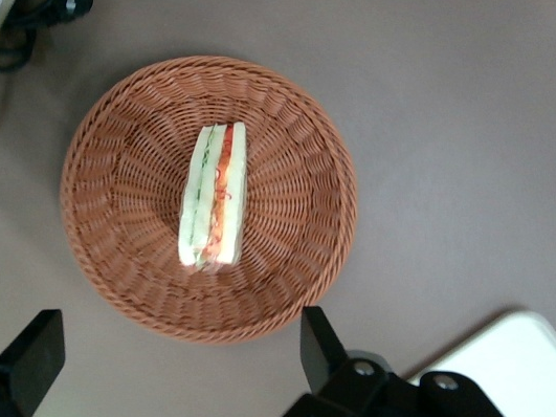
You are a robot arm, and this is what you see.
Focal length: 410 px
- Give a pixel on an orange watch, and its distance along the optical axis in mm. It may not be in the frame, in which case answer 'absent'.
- absent
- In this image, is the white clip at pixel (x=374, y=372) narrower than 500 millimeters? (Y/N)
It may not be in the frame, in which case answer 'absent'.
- absent
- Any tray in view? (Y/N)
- Y.
